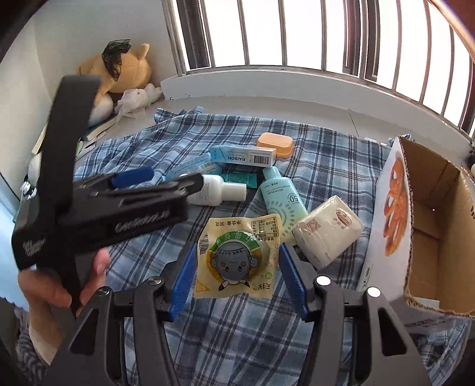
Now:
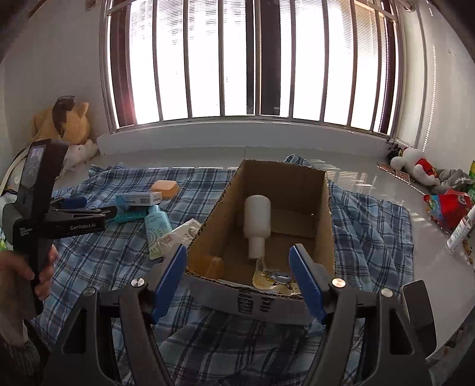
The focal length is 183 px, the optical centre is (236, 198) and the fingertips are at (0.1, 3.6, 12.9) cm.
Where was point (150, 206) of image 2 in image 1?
[267, 168]
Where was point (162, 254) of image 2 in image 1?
[299, 243]
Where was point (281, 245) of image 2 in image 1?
[418, 244]
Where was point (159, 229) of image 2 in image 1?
[289, 204]
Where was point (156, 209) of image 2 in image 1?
[276, 174]
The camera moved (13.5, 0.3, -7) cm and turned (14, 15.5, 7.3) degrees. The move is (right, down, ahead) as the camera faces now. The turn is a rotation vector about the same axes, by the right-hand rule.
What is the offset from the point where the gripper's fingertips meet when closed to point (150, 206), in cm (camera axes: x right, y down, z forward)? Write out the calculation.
Same point in image 1: (267, 168)
Lens distortion: too large to triangulate
Depth ≈ 32.0 cm
Right of the camera ≈ -16.3 cm
Down from the camera ≈ 1.5 cm
From the fingertips = (right, down, depth) - fingertips = (-16.3, 1.5, 32.0) - (0.1, 3.6, 12.9) = (-16.4, -2.1, 19.1) cm
Would the fingertips close on that exact spot? no
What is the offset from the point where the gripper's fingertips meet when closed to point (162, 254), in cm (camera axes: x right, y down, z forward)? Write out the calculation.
Same point in image 1: (299, 243)
Lens distortion: too large to triangulate
Depth ≈ 25.4 cm
Right of the camera ≈ -11.3 cm
Down from the camera ≈ 8.6 cm
From the fingertips = (right, down, depth) - fingertips = (-11.3, 8.6, 25.4) - (0.1, 3.6, 12.9) = (-11.4, 5.0, 12.5) cm
Would the fingertips close on that exact spot? no
